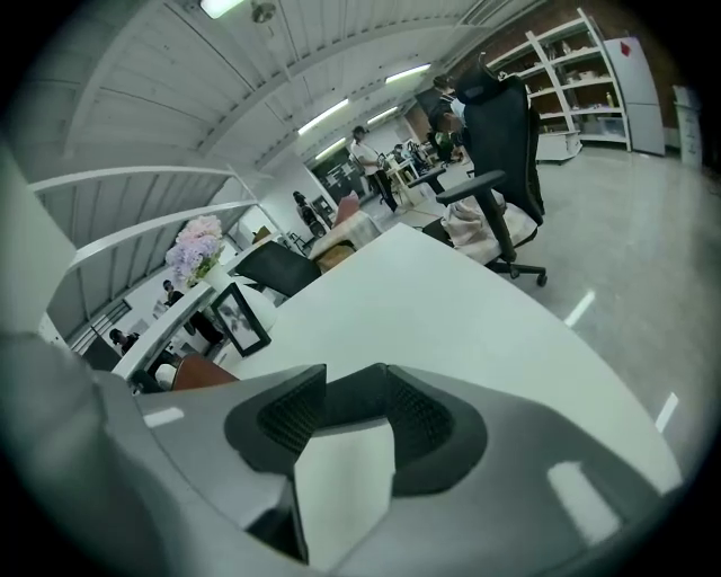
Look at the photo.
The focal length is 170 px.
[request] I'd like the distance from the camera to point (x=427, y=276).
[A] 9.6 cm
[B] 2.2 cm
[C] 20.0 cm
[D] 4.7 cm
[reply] [C]
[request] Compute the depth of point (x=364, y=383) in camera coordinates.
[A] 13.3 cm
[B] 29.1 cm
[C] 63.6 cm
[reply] [A]
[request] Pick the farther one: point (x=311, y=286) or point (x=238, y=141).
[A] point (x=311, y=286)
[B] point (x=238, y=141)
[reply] [B]
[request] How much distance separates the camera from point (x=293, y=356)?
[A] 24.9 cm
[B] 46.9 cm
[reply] [A]
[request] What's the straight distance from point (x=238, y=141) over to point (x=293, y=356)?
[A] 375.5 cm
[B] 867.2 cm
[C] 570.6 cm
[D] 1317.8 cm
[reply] [A]
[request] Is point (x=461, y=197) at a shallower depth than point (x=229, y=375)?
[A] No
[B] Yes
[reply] [A]
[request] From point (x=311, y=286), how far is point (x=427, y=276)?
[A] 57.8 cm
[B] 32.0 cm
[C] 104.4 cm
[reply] [B]
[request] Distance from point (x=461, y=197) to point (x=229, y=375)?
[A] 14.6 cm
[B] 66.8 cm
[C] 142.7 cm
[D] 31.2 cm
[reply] [B]
